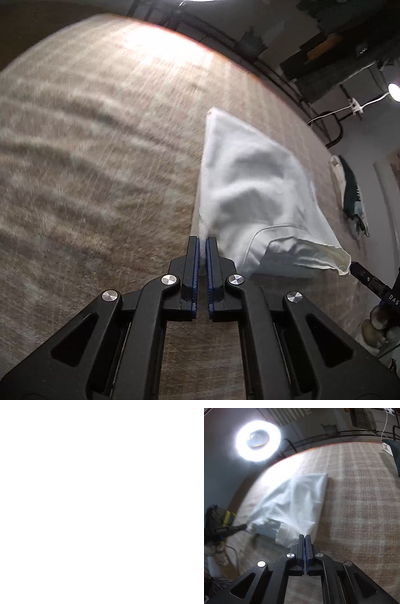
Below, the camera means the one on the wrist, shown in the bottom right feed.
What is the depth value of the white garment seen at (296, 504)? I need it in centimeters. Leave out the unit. 20.5
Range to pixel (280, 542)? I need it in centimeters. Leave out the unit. 15.9
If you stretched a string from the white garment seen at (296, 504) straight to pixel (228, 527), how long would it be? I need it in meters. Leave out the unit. 0.251
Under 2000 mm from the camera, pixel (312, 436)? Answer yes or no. yes
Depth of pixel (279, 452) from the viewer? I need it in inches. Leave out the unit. 37.8
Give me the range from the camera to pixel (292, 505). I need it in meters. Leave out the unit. 0.208
